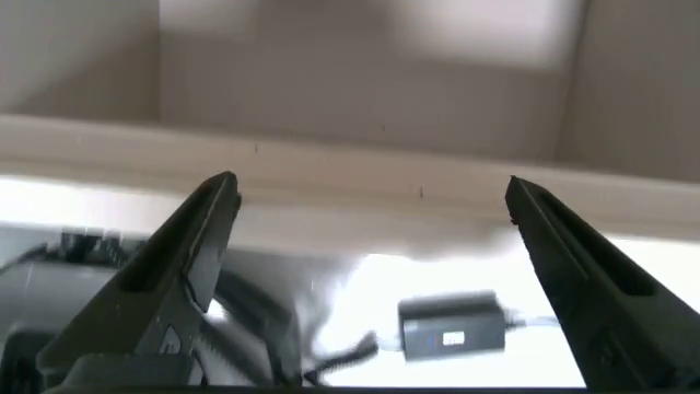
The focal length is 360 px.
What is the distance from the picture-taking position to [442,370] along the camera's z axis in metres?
0.696

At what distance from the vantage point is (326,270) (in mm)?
683
